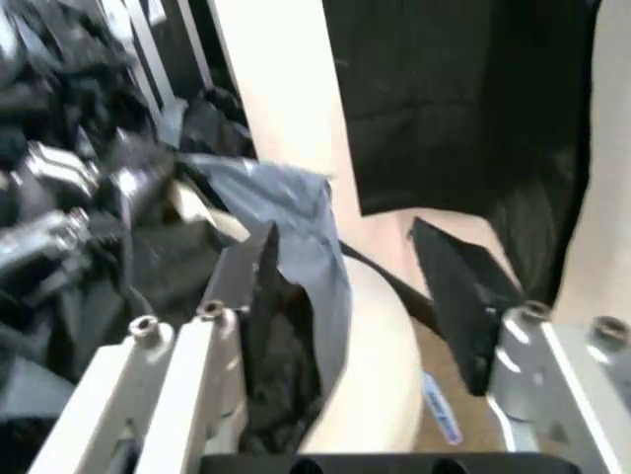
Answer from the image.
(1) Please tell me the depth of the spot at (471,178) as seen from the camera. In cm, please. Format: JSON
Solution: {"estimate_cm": 39.4}
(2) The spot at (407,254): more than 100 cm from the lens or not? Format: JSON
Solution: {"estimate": false}
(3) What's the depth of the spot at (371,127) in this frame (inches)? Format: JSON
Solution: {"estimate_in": 16.4}
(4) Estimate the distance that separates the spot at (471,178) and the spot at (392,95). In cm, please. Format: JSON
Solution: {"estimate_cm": 12.4}
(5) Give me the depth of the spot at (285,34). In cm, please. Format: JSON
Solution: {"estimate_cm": 57.6}
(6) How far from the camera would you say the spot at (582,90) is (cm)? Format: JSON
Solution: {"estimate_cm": 21.5}
